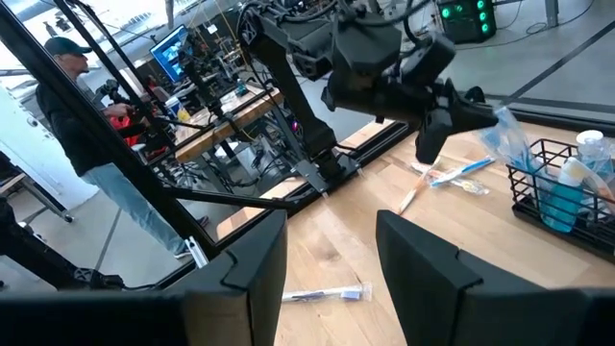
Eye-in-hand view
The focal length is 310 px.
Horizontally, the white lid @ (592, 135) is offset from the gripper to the right.
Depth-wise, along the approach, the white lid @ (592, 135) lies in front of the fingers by twenty-five centimetres.
